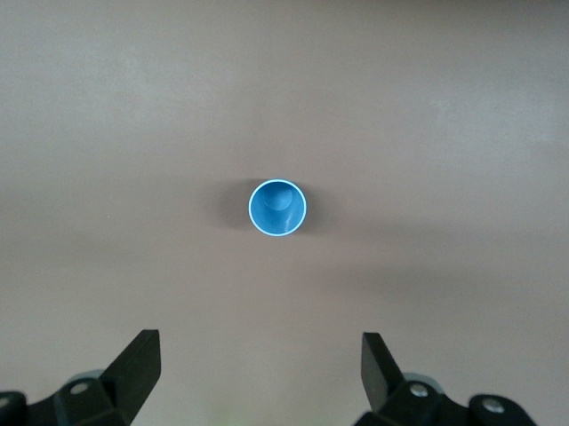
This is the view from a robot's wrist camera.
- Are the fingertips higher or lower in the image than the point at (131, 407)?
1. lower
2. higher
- 2
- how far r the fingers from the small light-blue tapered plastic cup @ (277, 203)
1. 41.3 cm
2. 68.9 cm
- 1
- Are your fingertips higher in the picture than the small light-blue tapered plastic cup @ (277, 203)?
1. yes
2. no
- 2
